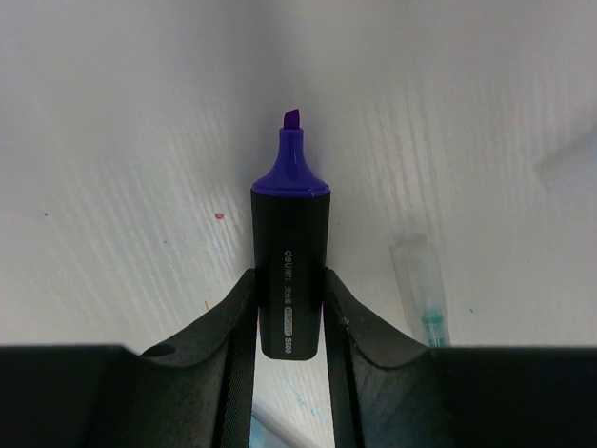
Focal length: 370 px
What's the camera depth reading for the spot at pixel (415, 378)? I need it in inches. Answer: About 1.6 inches
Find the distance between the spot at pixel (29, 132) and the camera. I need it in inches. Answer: About 5.1 inches
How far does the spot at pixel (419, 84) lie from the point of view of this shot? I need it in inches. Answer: About 4.8 inches
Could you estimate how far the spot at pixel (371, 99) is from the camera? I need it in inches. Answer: About 4.9 inches
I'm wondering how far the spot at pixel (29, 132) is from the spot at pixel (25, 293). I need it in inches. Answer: About 2.7 inches
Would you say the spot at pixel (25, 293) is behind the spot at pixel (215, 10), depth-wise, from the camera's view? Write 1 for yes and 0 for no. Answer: 1
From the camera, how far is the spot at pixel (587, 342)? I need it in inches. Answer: About 6.4 inches
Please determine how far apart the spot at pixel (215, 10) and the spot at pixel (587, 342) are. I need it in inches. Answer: About 7.8 inches
